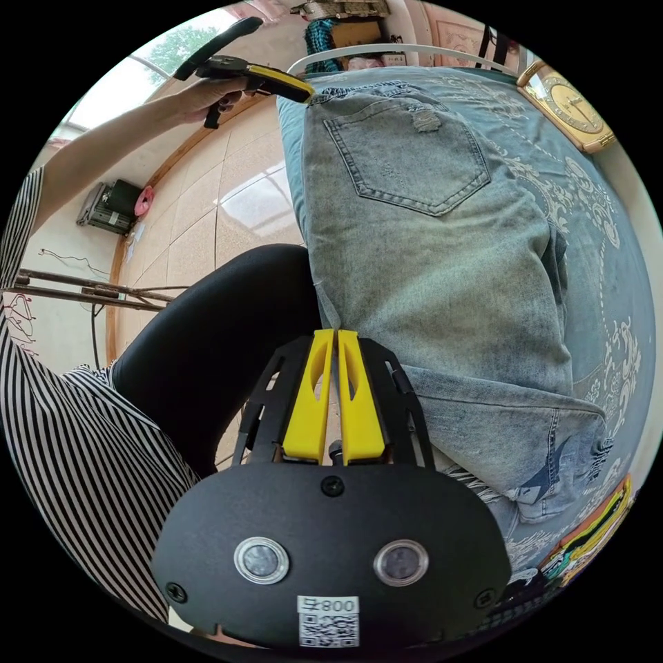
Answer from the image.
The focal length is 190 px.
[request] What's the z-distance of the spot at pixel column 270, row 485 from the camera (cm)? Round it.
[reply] I'd say 4cm.
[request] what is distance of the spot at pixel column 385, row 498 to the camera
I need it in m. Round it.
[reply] Somewhere near 0.04m.
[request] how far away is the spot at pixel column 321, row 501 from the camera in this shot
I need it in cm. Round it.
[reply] About 4cm from the camera.
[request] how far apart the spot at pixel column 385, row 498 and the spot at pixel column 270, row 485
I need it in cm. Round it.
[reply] ~3cm
